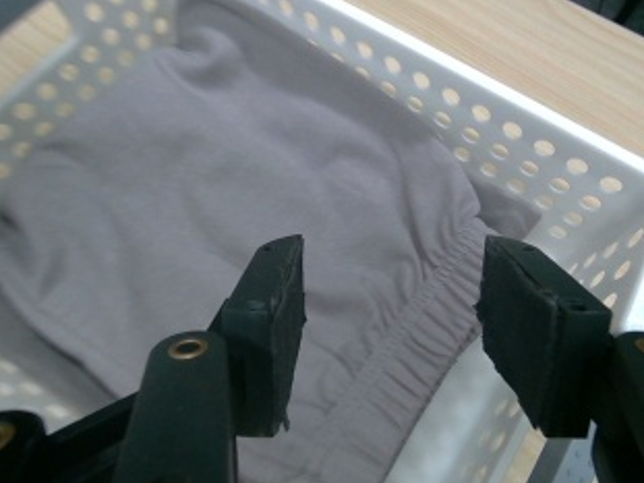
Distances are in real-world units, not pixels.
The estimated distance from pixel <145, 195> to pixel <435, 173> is 0.150 m.
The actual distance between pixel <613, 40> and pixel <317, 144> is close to 0.218 m.
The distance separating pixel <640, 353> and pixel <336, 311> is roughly 0.153 m.
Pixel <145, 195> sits 0.243 m from the camera.
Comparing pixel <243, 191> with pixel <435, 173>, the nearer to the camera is pixel <435, 173>.
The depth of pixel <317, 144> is 0.242 m.
